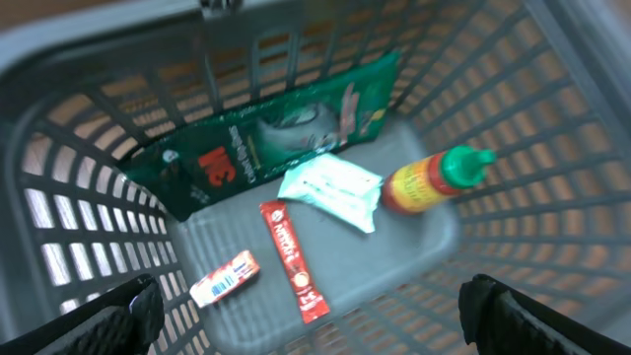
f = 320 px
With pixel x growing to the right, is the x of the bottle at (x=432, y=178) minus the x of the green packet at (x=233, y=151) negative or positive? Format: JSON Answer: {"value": "positive"}
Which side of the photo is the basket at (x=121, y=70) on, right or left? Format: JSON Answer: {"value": "left"}
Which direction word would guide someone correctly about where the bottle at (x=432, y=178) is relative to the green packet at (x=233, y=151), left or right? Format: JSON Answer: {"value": "right"}
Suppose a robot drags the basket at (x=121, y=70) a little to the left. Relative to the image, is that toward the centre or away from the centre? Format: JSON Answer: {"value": "away from the centre"}
